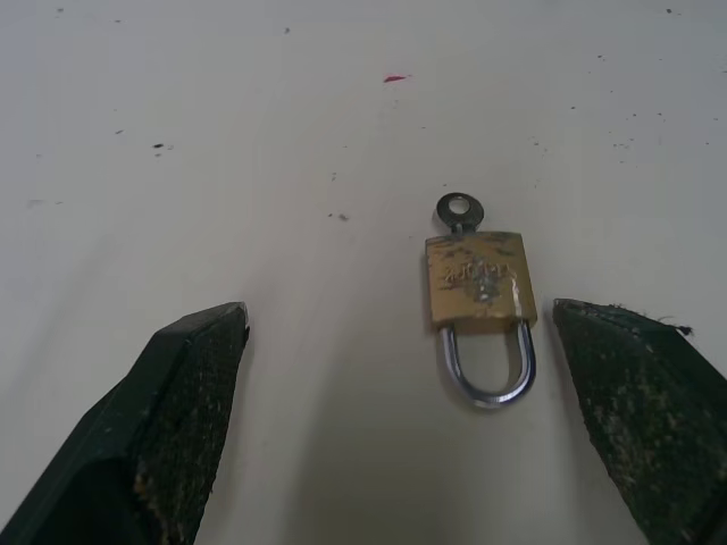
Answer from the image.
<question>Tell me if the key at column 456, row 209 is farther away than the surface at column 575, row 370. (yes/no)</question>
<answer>yes</answer>
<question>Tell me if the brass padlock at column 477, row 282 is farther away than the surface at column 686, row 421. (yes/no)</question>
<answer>yes</answer>
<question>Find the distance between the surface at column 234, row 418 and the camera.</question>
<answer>9.8 cm, roughly.</answer>
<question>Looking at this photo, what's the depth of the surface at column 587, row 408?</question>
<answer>8.6 cm.</answer>
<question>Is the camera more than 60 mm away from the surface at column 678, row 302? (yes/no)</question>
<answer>yes</answer>
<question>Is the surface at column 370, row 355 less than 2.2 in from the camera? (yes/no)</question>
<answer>no</answer>
